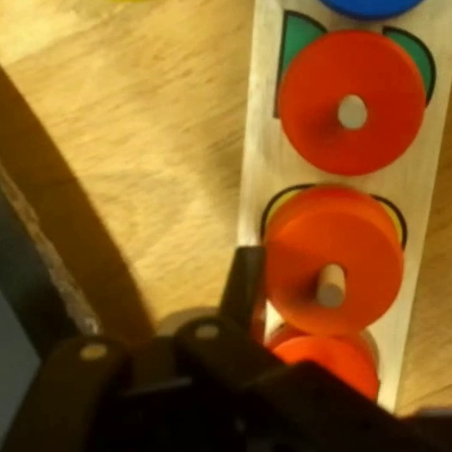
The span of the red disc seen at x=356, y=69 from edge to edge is 3.7 centimeters.
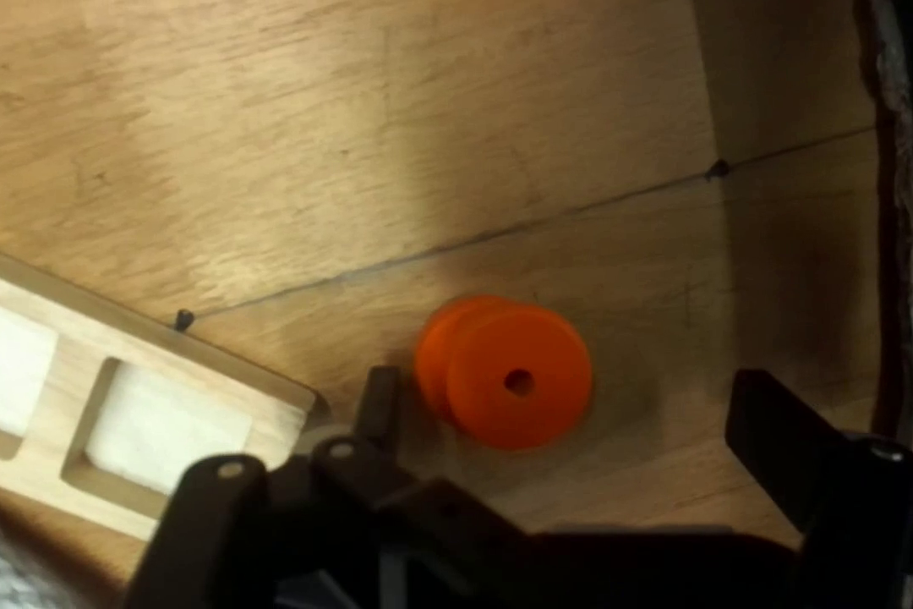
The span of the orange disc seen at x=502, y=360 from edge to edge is 4.5 centimeters.
